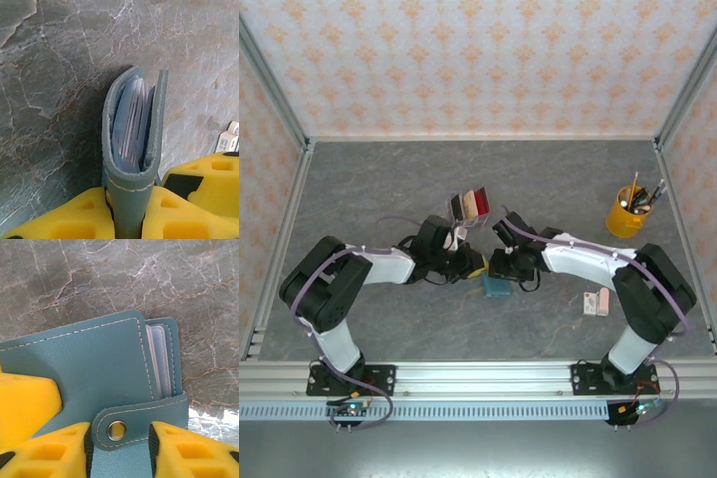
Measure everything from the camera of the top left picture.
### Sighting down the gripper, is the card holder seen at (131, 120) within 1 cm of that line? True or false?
false

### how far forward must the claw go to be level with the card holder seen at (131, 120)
0.7 in

